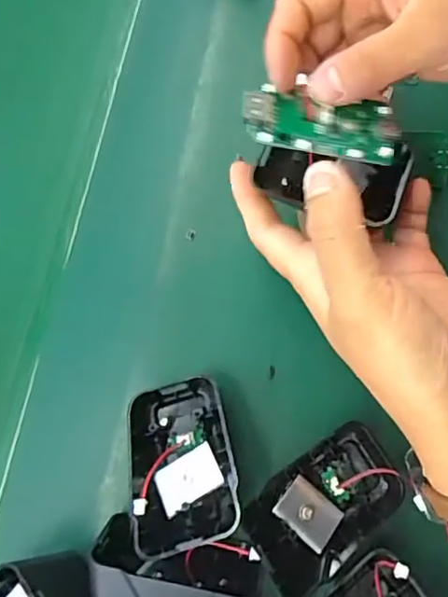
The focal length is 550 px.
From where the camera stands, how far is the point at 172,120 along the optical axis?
37.0 centimetres

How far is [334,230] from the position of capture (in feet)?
0.59

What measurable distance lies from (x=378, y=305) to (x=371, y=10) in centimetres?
12.8

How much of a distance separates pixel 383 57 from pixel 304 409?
0.633 feet

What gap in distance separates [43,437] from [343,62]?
24.5 centimetres

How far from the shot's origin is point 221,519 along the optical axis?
27.6 centimetres

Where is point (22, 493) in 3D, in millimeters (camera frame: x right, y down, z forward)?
(-95, 92, 309)

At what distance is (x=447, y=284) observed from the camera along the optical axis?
0.23 m

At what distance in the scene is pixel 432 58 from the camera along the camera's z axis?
0.19 m

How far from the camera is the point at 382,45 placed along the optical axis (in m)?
0.19

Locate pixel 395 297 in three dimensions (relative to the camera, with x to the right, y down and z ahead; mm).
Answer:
(61, -1, 186)

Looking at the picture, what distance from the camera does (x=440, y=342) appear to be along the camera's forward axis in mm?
186

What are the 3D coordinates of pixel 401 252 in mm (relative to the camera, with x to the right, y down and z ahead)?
(83, -22, 244)

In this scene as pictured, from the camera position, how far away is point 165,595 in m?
0.24

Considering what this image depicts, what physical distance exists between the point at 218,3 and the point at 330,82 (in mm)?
153

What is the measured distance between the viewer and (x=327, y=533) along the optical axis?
0.26 m

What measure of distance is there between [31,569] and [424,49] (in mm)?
262

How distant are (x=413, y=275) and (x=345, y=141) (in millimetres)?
68
